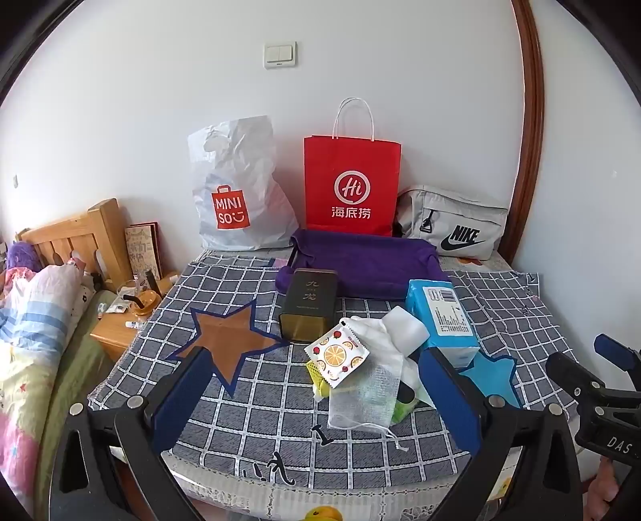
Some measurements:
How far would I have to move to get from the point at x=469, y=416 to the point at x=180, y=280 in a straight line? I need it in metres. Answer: 0.560 m
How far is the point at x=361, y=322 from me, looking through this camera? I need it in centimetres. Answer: 30.9 cm
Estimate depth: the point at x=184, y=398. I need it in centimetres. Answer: 7.6 cm
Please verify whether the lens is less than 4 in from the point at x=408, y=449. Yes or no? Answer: no
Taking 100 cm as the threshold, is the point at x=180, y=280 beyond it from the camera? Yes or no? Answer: no
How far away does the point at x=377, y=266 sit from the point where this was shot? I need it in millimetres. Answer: 550 mm
